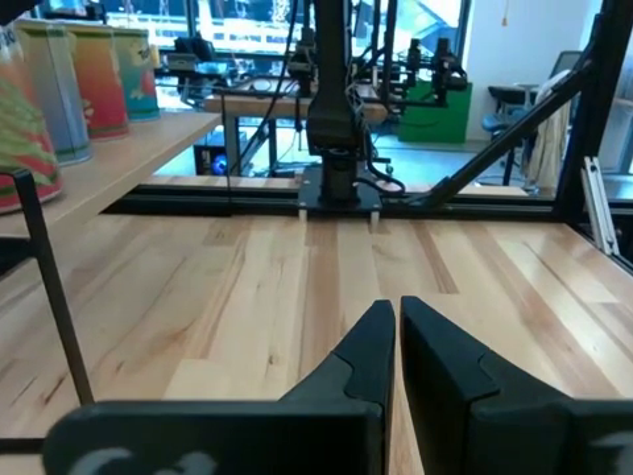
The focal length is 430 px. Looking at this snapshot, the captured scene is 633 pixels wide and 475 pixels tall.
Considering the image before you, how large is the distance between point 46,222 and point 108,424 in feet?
0.782

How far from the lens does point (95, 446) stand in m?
0.038

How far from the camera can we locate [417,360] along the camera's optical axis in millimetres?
85

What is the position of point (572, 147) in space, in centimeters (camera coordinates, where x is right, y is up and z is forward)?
(38.9, 13.7, 61.4)

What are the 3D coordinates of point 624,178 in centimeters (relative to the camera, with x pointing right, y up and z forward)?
(279.8, 53.6, 362.5)

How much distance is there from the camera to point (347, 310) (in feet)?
1.395

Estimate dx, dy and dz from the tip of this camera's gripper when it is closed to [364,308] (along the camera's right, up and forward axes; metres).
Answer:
(0.029, -0.051, 0.323)

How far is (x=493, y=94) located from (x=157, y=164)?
4.773m

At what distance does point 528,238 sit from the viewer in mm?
597

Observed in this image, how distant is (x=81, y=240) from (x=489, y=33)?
15.326ft

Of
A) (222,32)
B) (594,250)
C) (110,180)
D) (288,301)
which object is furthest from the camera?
(222,32)

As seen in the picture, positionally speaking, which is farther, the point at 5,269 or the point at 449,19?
the point at 449,19

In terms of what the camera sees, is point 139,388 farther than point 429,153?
No

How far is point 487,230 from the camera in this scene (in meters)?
0.619

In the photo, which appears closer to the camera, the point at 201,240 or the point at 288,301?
the point at 288,301

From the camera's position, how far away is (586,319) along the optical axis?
413mm

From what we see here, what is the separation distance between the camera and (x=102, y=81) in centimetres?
39.6

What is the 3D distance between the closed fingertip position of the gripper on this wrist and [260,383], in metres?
0.252

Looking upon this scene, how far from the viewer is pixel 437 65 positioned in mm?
1826

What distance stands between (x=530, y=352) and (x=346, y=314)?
0.569 ft

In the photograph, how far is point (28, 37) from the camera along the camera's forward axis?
29.5 cm

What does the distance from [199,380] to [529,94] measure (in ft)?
15.823

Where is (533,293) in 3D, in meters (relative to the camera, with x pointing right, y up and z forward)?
(0.244, -0.063, 0.458)

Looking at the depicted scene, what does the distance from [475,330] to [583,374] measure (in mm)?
97

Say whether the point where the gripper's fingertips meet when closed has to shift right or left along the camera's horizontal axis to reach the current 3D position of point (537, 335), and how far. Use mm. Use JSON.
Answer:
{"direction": "right", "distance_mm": 191}

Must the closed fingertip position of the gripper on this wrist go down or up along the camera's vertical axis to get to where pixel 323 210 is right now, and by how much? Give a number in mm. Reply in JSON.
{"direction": "up", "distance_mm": 60}

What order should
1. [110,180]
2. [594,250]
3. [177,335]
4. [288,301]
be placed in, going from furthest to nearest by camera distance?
[594,250], [288,301], [177,335], [110,180]
